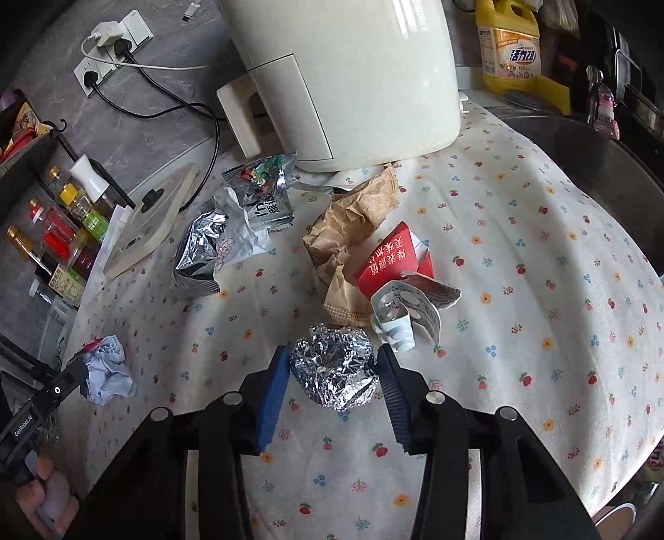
Question: Identify whichever of the surface at 236,138 and the surface at 149,197 lies farther from the camera.
Answer: The surface at 149,197 sits farther back.

Question: Is the surface at 450,234 or is the surface at 504,366 the farther one from the camera?
Answer: The surface at 450,234.

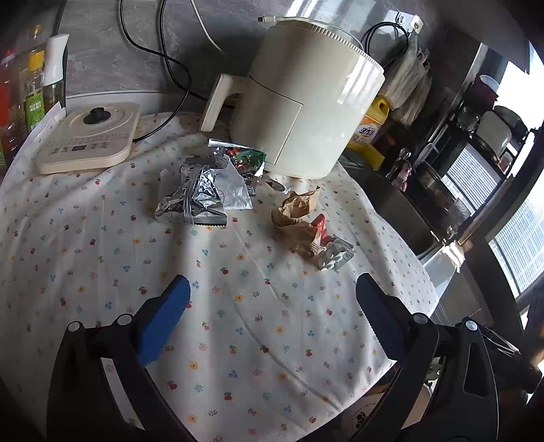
Question: Identify whichever of the surface at 146,313 and the surface at 235,374 lies farther from the camera.
Answer: The surface at 235,374 sits farther back.

Question: Is the surface at 411,208 or is the surface at 239,170 the farther one from the camera?
Answer: The surface at 411,208.

